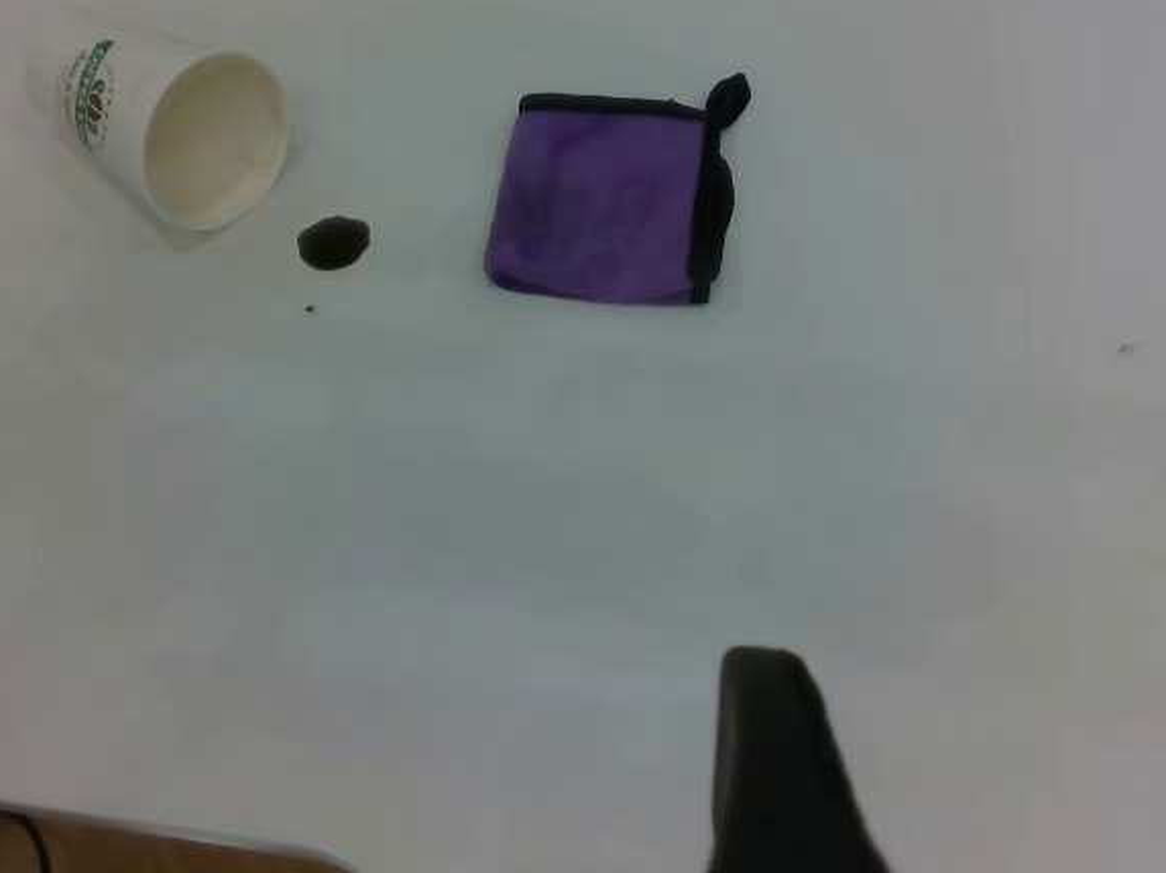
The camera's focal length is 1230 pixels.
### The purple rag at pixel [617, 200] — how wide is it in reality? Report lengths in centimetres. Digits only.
11.2

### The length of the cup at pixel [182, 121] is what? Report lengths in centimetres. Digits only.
12.1

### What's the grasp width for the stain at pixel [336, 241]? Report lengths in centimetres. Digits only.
3.5

